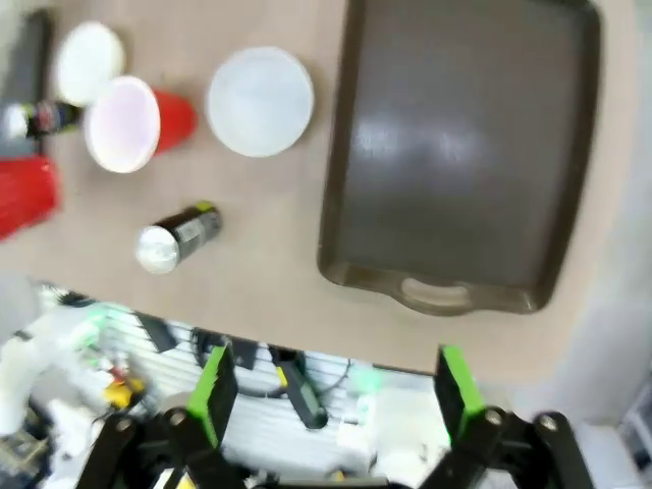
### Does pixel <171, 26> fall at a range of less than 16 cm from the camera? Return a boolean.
false

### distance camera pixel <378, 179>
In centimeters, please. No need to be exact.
about 40 cm

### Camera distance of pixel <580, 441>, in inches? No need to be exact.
about 60 in

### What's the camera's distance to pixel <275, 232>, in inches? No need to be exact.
about 18 in

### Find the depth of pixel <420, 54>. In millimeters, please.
about 344 mm

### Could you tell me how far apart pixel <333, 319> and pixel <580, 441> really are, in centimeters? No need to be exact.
about 200 cm

